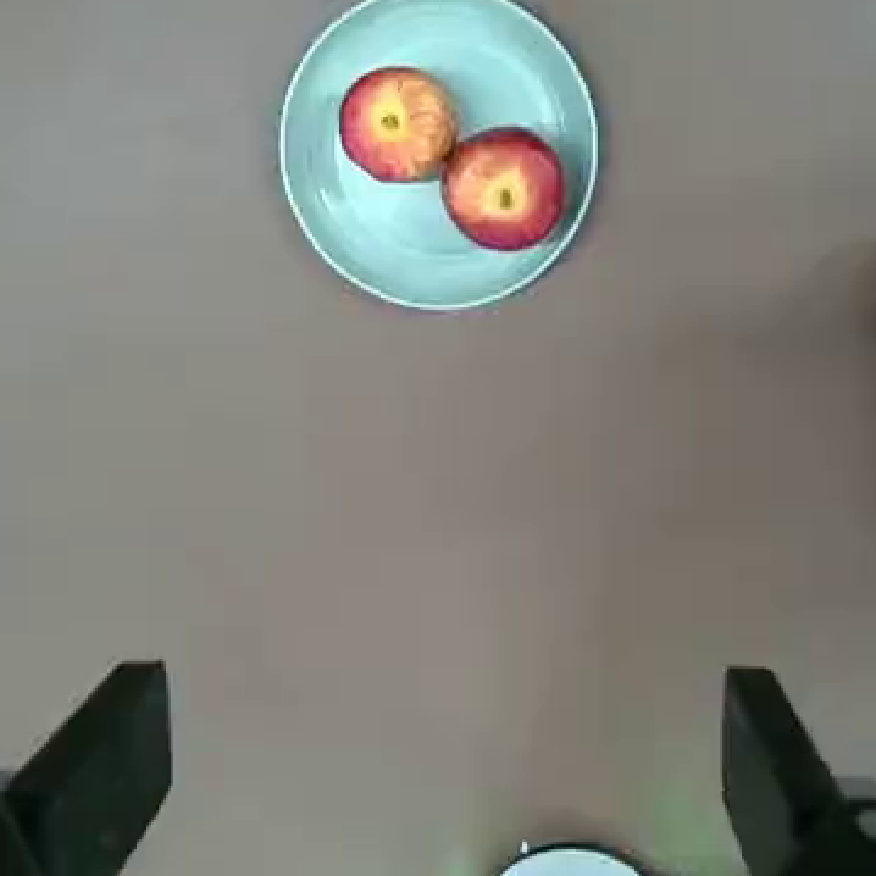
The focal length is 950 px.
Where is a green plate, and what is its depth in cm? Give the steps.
Location: (391, 237)
Opposite edges: (279, 146), (596, 146)
Size in pixels = 596 - 279 = 317 px
Real size ~ 19.9 cm
Depth = focal length * real size / size in pixels = 950 * 19.9 / 317 = 59.6 cm
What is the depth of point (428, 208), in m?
0.614
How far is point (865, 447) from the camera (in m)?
0.656
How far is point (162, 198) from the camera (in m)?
0.623
